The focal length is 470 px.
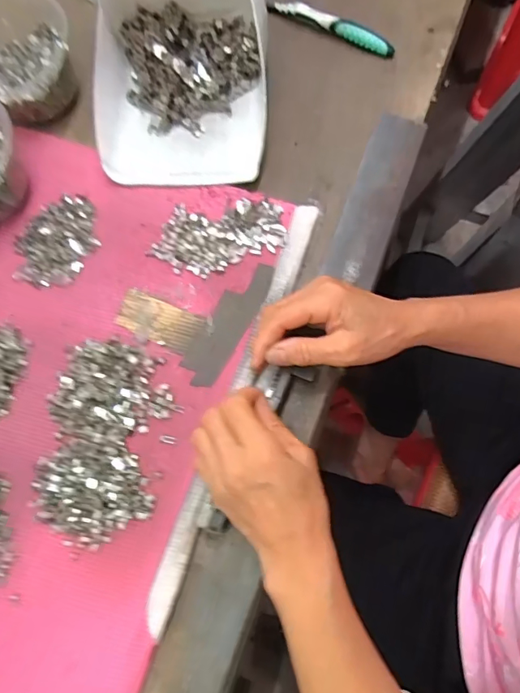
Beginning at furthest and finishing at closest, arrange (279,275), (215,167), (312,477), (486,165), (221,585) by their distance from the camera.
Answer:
(486,165)
(215,167)
(279,275)
(221,585)
(312,477)

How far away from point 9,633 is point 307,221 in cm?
41.5

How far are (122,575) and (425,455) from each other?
0.572 metres

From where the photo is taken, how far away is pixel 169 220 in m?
0.461

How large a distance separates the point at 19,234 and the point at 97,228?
0.231ft

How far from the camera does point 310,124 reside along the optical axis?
1.621ft

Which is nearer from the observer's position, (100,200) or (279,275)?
(279,275)

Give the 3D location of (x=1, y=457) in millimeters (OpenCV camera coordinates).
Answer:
(-211, 96, 409)

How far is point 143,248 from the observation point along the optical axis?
45.6cm

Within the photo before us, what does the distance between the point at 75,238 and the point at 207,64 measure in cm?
20.6

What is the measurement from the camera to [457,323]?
1.217 ft

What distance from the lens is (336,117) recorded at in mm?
494

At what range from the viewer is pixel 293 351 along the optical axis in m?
0.361

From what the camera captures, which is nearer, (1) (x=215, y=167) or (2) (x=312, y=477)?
(2) (x=312, y=477)

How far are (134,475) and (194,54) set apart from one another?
15.37 inches

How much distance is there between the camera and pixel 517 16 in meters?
1.167

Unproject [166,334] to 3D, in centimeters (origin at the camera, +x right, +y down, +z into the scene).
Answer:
(-7.8, -0.6, 42.8)

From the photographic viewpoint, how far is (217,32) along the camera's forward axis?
0.497 m

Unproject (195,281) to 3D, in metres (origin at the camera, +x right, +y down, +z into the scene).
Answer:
(-0.053, -0.052, 0.439)

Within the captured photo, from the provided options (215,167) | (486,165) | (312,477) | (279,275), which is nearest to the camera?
(312,477)

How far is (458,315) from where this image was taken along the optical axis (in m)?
0.373

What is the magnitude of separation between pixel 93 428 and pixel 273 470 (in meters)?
0.173
